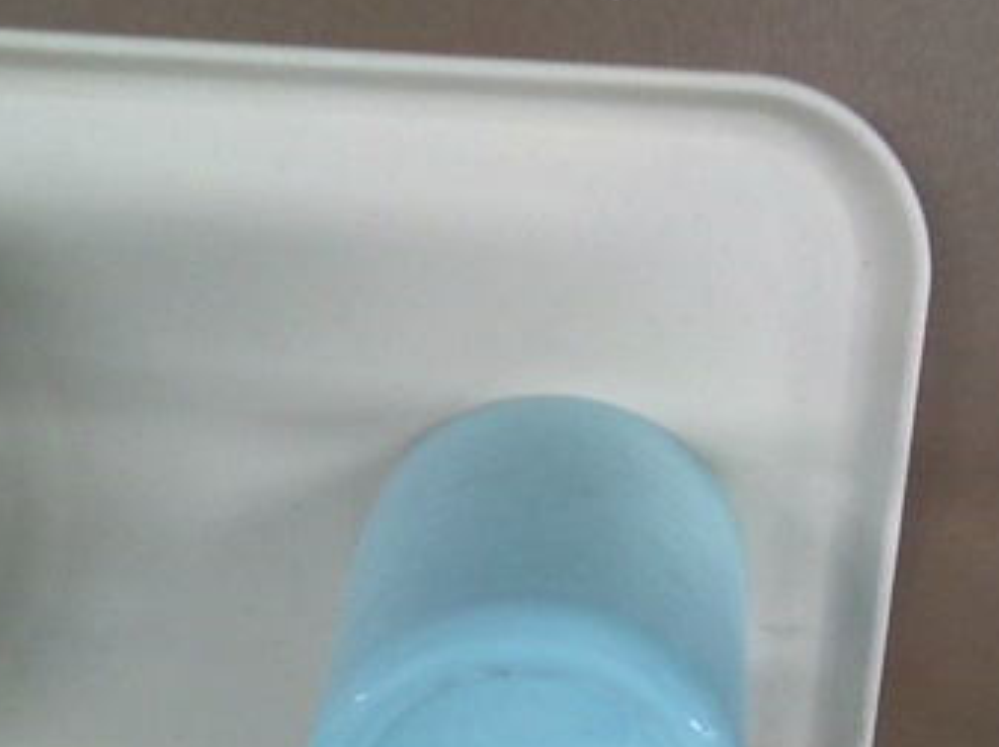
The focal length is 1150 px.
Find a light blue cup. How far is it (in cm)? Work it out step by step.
Pixel: (529, 730)
Endpoints: (331, 691), (743, 698)
Apparent span = √((743 - 331)² + (698 - 691)²) = 412 px
Real span ≈ 5.4 cm
Depth = focal length × real span / apparent span = 1150 × 5.4 / 412 = 15.1 cm
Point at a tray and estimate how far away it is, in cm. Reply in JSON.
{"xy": [125, 303], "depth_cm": 20.6}
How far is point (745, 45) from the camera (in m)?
0.20
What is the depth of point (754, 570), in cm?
22.2
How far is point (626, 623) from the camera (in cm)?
14.5
